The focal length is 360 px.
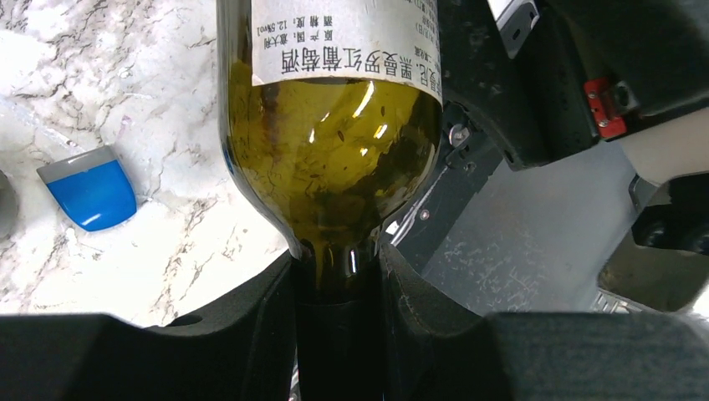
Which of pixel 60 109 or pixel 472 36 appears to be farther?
pixel 60 109

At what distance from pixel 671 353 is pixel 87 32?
1.068 feet

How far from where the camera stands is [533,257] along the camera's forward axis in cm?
52.8

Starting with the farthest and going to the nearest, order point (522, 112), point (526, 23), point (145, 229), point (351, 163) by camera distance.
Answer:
point (526, 23) > point (145, 229) > point (522, 112) > point (351, 163)

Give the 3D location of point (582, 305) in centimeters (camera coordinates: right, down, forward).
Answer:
(38.8, 17.4, 62.2)

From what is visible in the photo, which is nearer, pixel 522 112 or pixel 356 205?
pixel 356 205

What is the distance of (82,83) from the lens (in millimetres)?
246

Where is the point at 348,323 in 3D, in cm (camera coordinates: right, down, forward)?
(-0.3, 3.6, 11.0)

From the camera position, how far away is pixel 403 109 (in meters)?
0.102

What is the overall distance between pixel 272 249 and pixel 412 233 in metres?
0.159

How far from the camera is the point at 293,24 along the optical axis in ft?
0.301

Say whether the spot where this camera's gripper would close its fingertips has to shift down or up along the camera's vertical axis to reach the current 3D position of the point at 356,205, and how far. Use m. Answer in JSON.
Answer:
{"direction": "up", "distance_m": 0.019}

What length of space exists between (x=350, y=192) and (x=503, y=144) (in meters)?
0.095

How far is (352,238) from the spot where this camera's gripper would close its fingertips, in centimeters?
3.9

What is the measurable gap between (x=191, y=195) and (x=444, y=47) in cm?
22.7

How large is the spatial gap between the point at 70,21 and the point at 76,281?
18.1 centimetres

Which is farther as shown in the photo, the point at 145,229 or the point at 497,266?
the point at 497,266

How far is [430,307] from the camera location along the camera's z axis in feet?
0.265

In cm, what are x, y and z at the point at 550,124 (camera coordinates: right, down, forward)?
(8.0, -3.3, 14.9)

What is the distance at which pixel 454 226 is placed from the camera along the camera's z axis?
17.31 inches

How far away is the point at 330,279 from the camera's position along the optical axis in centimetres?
11.1

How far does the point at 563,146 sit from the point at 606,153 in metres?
0.538

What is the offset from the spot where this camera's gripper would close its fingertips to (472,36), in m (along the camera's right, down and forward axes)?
(0.058, -0.093, 0.009)

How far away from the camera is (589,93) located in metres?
0.123

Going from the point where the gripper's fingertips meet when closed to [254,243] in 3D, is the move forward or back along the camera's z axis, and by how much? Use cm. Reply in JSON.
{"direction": "forward", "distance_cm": 17.5}

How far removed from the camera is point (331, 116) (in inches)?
3.72

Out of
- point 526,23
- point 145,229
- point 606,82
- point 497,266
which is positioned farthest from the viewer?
point 497,266
